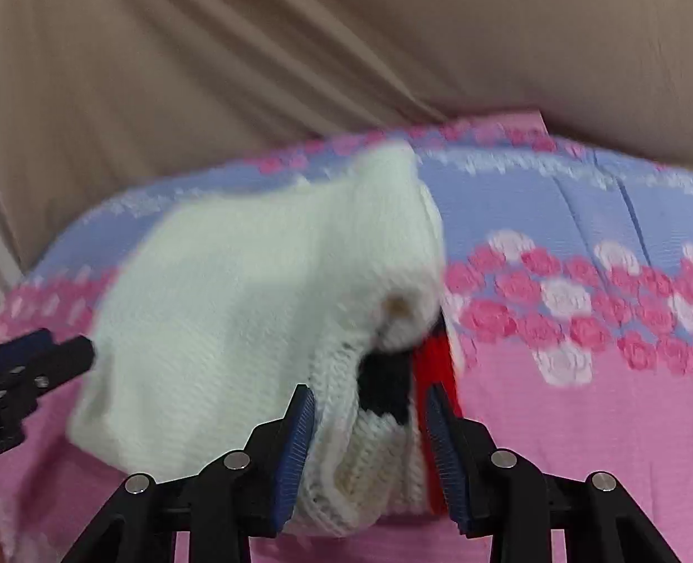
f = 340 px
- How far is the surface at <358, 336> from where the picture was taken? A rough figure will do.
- 125 mm.
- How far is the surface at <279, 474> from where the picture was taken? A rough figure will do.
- 72 mm.
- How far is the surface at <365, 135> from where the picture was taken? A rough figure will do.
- 473 mm.
